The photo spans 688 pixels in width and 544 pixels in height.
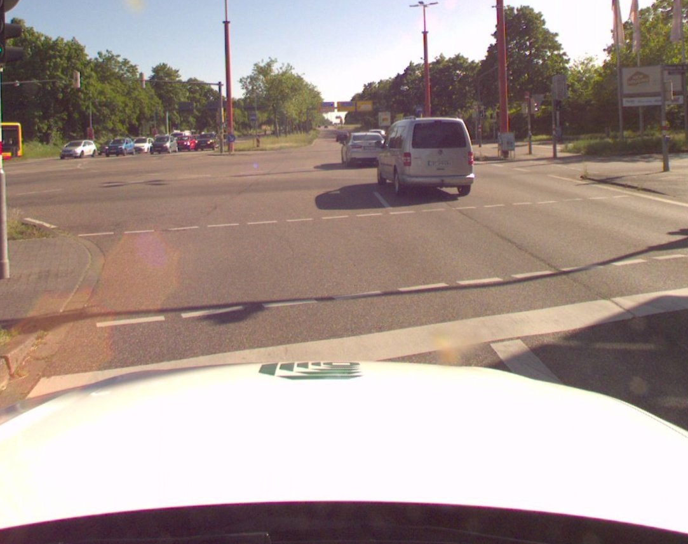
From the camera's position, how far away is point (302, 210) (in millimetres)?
12250

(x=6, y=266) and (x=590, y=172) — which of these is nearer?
(x=6, y=266)

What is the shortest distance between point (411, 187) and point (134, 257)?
7881mm

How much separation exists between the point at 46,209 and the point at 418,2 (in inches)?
1795

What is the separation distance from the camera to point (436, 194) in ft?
49.0

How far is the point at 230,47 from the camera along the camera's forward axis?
45214 mm

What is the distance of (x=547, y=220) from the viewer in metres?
10.7

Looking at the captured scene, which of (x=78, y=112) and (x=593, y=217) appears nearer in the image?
(x=593, y=217)

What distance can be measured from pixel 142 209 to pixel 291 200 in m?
3.28

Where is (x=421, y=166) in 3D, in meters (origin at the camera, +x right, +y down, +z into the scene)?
(1.69, -2.29, 13.50)

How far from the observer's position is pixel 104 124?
236 feet

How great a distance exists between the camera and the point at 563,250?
8.07 m

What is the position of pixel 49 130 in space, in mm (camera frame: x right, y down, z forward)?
(-32465, -15013, 64469)

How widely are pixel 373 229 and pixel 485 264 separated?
9.14 feet

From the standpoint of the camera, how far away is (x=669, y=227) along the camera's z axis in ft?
32.6

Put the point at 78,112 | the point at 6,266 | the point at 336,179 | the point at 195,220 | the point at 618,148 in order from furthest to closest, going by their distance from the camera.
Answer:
the point at 78,112, the point at 618,148, the point at 336,179, the point at 195,220, the point at 6,266

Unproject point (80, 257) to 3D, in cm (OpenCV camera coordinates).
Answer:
(-343, -18, 796)

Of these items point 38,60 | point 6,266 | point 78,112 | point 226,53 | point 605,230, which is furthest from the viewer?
point 78,112

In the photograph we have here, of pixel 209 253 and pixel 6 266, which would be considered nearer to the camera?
pixel 6 266

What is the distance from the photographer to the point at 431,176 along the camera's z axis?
1355cm

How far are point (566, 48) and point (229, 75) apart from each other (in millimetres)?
38489

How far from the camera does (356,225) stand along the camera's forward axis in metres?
10.3

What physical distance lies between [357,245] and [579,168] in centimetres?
1628
